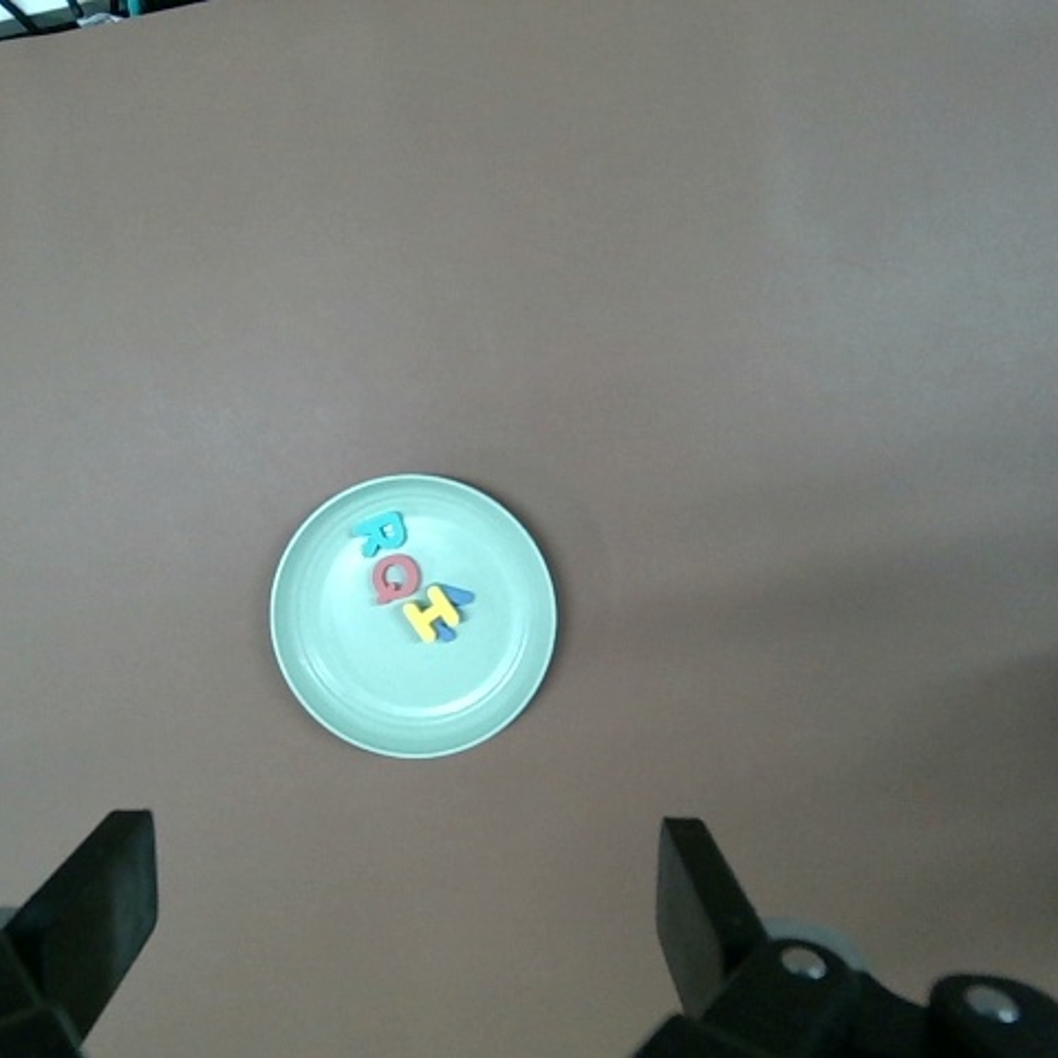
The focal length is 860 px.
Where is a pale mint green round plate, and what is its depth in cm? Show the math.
Location: (424, 684)
Endpoints: (312, 515), (515, 718)
Apparent size = sqrt((515 - 312)**2 + (718 - 515)**2) = 287 px
True size ~ 20.0 cm
Distance = focal length * true size / apparent size = 860 * 20.0 / 287 = 59.9 cm
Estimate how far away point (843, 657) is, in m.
0.608
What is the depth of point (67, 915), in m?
0.116
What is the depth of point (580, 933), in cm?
63.3
